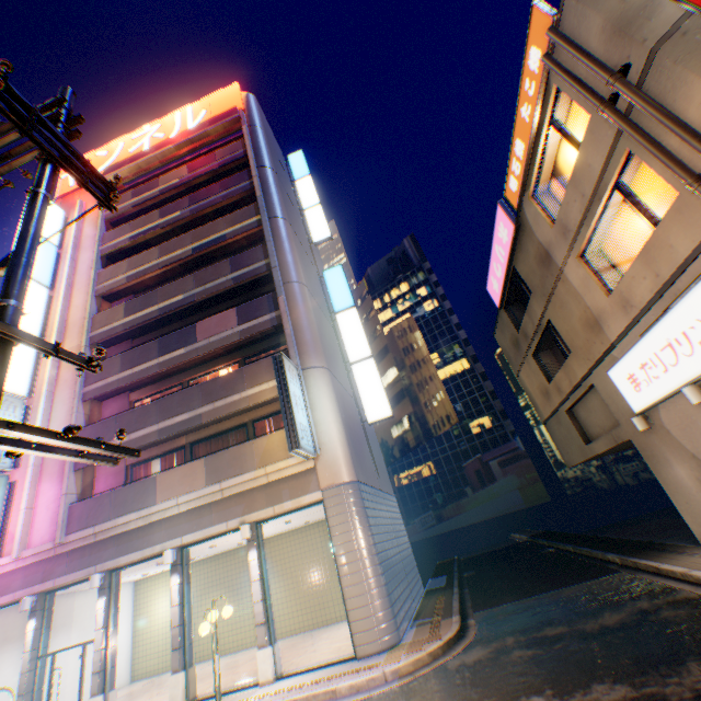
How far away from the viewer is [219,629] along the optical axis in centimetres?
1744

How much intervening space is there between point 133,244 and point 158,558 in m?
17.0

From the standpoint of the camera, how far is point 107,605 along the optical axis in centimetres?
1205

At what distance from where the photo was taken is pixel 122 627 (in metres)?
18.0

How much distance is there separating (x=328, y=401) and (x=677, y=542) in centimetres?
1243

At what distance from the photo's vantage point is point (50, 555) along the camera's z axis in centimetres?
1312

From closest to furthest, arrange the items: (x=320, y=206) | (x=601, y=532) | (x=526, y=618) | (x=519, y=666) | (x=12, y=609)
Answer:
(x=519, y=666)
(x=526, y=618)
(x=12, y=609)
(x=601, y=532)
(x=320, y=206)

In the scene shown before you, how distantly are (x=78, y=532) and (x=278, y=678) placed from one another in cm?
910

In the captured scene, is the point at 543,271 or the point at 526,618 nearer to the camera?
the point at 526,618

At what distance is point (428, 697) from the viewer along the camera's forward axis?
667cm

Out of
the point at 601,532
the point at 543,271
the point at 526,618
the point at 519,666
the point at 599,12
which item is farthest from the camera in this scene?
the point at 601,532

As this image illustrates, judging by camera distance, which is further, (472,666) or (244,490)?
(244,490)

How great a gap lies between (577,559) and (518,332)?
10263mm

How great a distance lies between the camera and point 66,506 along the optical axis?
44.7 feet

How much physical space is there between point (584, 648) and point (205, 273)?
1850 centimetres

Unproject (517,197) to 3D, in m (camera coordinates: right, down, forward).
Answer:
(6.08, -5.56, 12.76)

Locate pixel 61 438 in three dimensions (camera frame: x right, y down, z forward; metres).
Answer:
(-2.80, 0.85, 3.39)

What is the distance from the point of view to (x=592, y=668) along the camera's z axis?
19.4 feet

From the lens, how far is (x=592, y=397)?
45.0ft

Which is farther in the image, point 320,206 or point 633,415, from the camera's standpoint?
point 320,206

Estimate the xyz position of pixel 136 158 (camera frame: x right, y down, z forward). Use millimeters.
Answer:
(-14347, -12880, 23484)

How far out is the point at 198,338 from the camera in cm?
1568

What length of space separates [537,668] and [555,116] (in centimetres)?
1327
